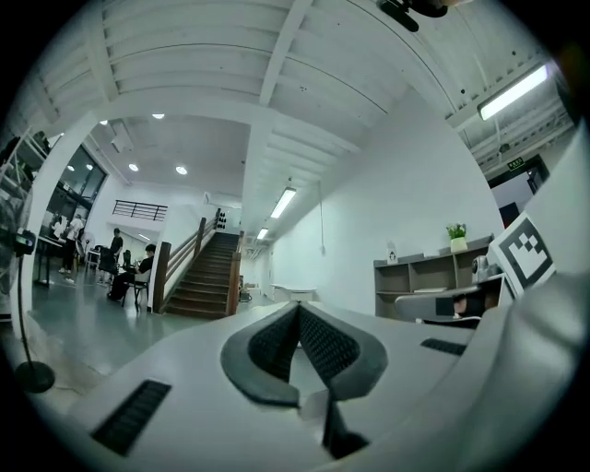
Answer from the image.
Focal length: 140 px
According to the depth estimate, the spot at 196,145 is 7 feet from the camera.
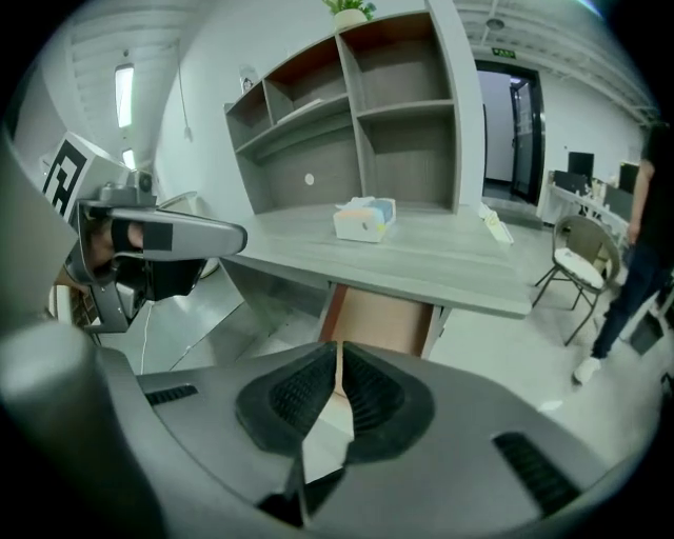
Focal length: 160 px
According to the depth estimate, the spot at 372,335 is 1 foot from the camera.
